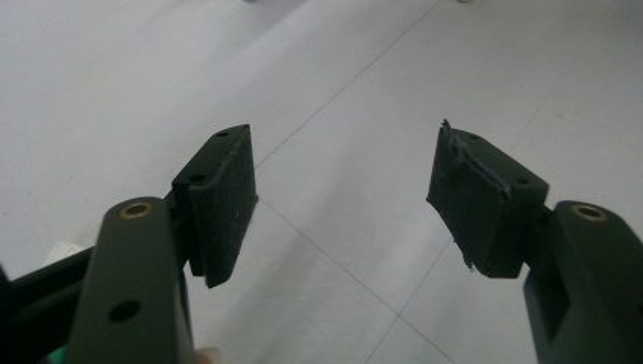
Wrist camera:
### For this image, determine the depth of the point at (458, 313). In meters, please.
0.134 m

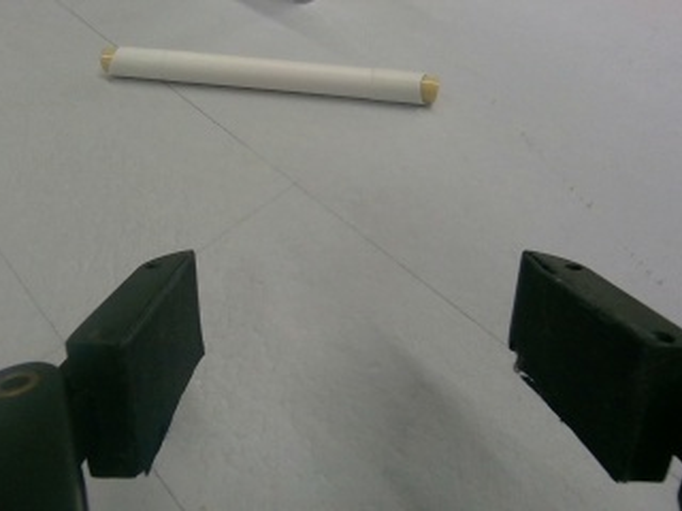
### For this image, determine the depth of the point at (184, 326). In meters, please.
0.087 m

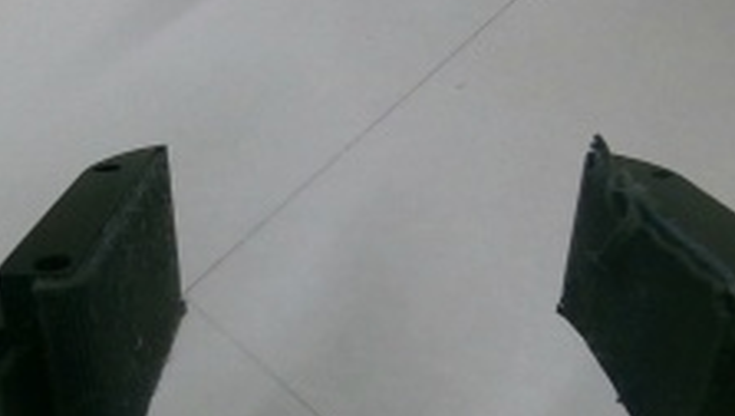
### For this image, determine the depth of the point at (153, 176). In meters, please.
0.103 m

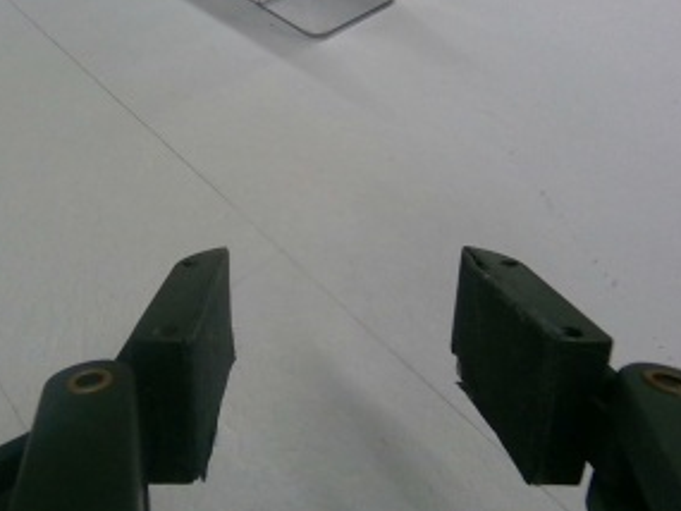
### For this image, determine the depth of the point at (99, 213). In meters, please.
0.181 m

